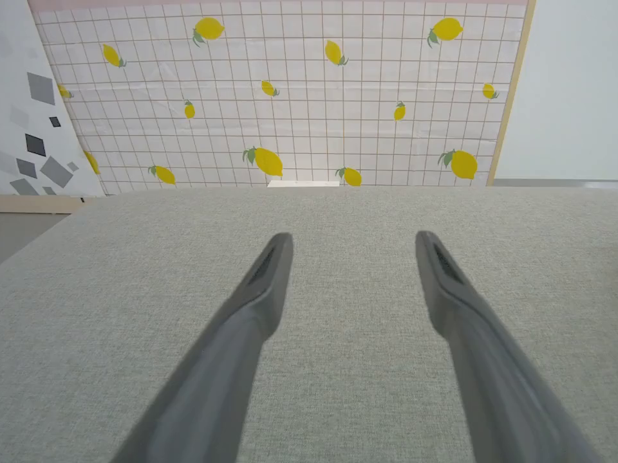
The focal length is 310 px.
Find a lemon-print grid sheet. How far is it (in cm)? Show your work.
Position in the image: (191, 101)
Opposite edges: (64, 100), (508, 90)
Apparent span = sqrt((508 - 64)^2 + (100 - 90)^2) = 444 px
Physical span ≈ 125.3 cm
Distance from the camera = focal length * physical span / apparent span = 310 * 125.3 / 444 = 87.5 cm
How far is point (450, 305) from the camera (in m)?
0.082
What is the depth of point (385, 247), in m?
0.315
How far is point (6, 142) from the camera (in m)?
0.947
